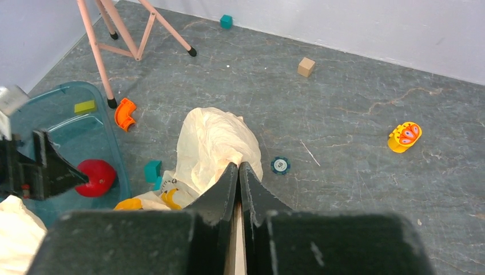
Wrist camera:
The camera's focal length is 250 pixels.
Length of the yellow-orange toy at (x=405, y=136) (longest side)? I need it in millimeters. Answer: 71 mm
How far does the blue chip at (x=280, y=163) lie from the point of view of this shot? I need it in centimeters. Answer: 51.4 cm
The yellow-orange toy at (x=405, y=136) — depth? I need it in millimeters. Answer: 492 mm
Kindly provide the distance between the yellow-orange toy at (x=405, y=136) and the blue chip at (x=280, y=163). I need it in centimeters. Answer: 25.5 cm
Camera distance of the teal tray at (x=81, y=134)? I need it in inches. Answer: 22.9 in
